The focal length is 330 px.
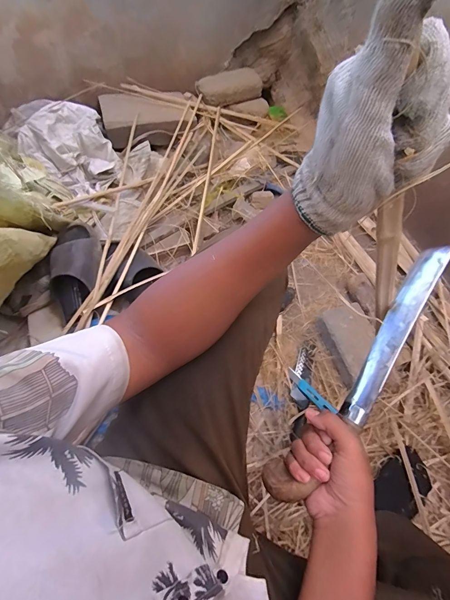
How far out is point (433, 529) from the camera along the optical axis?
646mm

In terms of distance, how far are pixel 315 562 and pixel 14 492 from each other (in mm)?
281

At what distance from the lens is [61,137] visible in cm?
91.8

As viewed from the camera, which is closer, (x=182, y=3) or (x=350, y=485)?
(x=350, y=485)

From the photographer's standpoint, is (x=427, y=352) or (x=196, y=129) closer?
(x=427, y=352)

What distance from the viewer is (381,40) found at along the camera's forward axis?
0.17 metres

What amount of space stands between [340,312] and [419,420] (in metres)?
0.28

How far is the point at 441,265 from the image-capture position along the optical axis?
1.440 ft

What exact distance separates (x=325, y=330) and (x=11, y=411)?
69.6 centimetres

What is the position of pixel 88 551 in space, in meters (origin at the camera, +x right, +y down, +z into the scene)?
(-0.084, 0.154, 0.203)

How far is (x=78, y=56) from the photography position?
3.032ft

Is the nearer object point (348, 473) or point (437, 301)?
point (348, 473)

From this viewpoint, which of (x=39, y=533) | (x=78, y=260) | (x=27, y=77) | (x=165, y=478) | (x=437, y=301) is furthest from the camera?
(x=27, y=77)

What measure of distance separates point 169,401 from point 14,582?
0.21m

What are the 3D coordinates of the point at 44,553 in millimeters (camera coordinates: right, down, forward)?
(-101, 142, 185)

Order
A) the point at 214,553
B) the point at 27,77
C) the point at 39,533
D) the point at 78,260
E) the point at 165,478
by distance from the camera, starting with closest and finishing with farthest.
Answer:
the point at 39,533 → the point at 214,553 → the point at 165,478 → the point at 78,260 → the point at 27,77

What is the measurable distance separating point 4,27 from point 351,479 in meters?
1.19

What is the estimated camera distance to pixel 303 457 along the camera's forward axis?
369 millimetres

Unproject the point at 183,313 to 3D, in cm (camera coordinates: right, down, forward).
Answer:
(-4.1, 1.3, 32.1)

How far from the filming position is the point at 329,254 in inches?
36.72

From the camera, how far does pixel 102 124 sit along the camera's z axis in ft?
3.17

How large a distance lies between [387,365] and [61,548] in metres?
0.37

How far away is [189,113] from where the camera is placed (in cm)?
102.0
